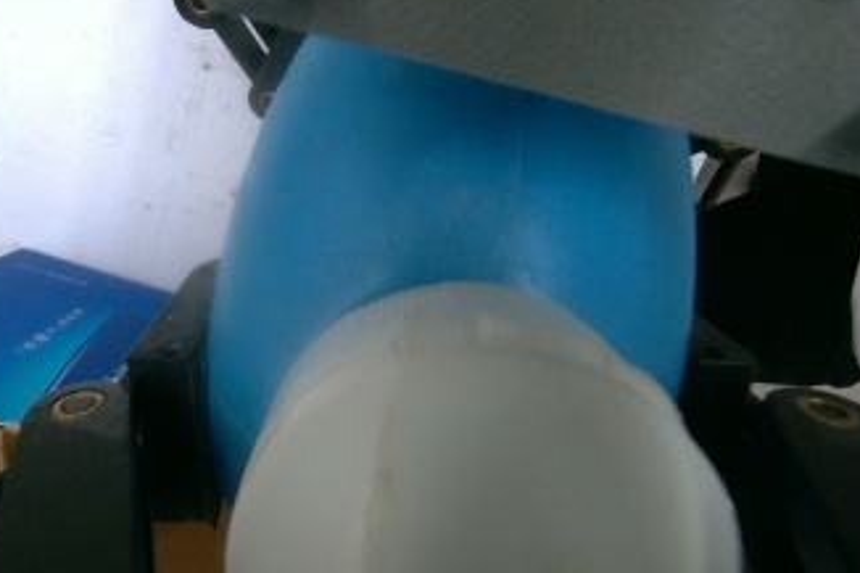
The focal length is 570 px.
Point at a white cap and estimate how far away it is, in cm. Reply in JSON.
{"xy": [473, 447], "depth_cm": 5.7}
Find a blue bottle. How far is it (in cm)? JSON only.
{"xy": [433, 178], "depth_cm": 7.6}
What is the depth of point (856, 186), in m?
0.464
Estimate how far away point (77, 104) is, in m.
0.343
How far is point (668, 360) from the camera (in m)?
0.085
